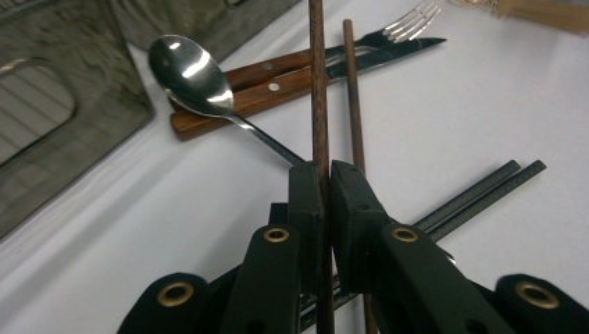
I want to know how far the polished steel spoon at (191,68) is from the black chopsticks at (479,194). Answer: about 6in
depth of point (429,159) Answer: about 7in
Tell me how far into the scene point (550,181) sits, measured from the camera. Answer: about 7in
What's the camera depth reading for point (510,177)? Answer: about 7in
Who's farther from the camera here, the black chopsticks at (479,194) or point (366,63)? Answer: point (366,63)
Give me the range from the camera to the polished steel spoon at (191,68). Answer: about 6in
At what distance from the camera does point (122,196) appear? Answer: about 6in
